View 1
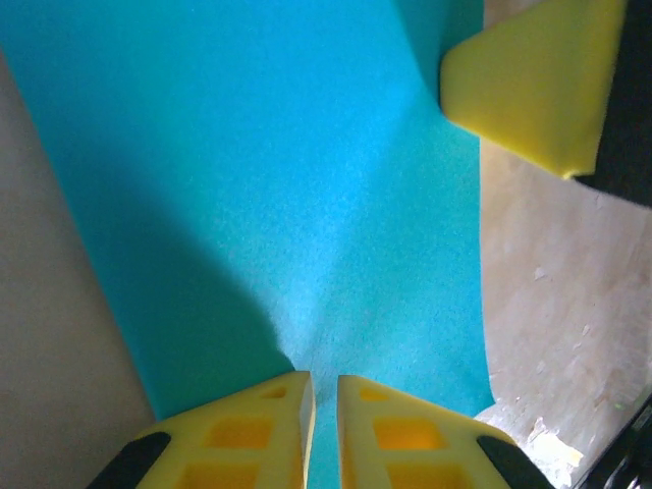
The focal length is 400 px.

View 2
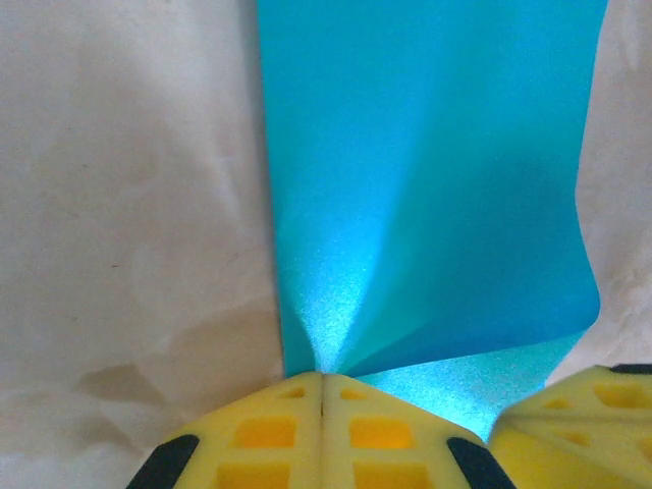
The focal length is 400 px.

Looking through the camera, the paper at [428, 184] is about 9 centimetres away.
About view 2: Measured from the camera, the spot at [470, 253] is 11 centimetres away.
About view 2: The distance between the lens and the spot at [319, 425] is 7 centimetres.
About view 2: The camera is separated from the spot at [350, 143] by 8 centimetres.
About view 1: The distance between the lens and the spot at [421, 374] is 12 centimetres.
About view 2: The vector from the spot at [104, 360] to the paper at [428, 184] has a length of 8 centimetres.
